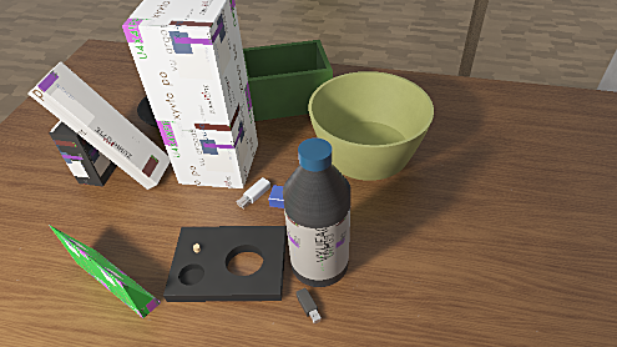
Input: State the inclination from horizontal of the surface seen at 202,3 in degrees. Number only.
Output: 0
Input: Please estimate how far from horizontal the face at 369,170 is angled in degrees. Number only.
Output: 72
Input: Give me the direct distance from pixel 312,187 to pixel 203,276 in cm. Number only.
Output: 18.0
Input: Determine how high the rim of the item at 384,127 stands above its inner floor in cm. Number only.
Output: 7.0
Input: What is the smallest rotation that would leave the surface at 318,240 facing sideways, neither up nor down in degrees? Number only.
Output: 0
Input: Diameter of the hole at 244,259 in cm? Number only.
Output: 4.3
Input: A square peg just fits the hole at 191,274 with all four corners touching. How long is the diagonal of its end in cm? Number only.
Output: 2.8
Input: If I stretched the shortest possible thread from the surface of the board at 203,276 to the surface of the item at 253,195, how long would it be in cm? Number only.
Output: 3.7
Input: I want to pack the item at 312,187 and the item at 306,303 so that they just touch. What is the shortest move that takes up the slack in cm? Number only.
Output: 0.9
